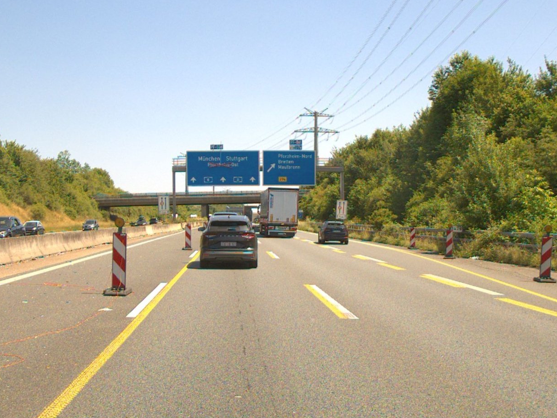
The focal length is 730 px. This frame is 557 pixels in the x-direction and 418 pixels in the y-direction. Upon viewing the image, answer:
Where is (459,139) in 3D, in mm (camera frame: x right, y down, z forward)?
(12621, -4632, 51741)

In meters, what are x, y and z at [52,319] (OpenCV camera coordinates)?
(-3.38, 1.58, 10.82)

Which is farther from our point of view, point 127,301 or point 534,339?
point 127,301

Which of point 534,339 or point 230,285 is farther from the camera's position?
point 230,285

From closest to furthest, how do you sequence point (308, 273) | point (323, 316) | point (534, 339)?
point (534, 339), point (323, 316), point (308, 273)

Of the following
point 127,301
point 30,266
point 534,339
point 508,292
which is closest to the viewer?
point 534,339

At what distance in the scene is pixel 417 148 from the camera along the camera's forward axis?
74568 mm

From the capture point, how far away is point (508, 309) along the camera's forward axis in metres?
13.2

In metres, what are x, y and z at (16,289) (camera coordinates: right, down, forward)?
(-5.49, 1.60, 15.14)

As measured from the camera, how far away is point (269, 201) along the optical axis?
200ft

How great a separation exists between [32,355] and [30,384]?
1.54 meters

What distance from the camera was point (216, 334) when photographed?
9.70m

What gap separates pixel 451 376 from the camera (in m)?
7.27

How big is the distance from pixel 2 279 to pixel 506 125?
42.1 m

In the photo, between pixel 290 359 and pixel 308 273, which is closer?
pixel 290 359

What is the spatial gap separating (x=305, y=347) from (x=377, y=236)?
156 ft

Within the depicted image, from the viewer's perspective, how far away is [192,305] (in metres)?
12.8

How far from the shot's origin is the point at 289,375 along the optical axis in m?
7.20

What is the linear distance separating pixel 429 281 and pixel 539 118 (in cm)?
2928

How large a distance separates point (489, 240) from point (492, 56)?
39.6 metres

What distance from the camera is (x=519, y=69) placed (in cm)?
5728

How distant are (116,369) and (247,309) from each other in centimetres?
527

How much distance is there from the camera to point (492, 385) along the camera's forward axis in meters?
7.05
